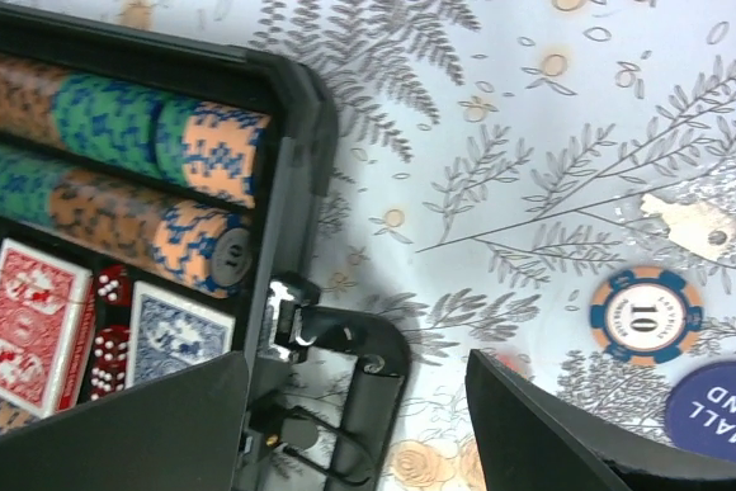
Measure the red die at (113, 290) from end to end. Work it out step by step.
True size ≈ 2.1 cm
Edge pixels: (113, 265), (113, 305)
Size in the image = 305 − 265 = 40 px
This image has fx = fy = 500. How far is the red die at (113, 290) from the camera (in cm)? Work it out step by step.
Distance from the camera = focal length × true size / size in the image = 500 × 2.1 / 40 = 26.2 cm
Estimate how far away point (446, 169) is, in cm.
21.6
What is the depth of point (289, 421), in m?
0.240
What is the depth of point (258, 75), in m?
0.188
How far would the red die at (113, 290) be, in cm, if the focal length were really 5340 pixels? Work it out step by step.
Distance from the camera = focal length × true size / size in the image = 5340 × 2.1 / 40 = 280.4 cm
